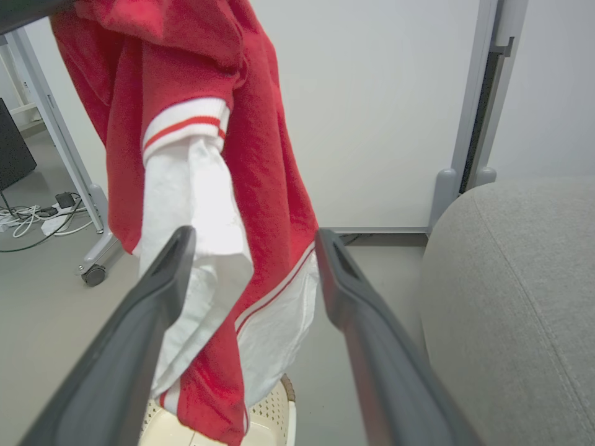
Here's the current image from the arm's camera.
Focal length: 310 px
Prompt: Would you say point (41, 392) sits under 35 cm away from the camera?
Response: no

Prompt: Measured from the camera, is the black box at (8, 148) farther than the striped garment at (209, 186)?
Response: yes

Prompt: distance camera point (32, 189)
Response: It's about 149.5 cm away.

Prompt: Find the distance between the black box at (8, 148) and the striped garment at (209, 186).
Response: Around 231.1 cm.

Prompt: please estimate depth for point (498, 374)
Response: Maybe 28.0 cm.

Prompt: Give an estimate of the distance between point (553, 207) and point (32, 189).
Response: approx 211.6 cm

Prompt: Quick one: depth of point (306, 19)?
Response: I'd estimate 57.2 cm.

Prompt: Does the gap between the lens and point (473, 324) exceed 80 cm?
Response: no

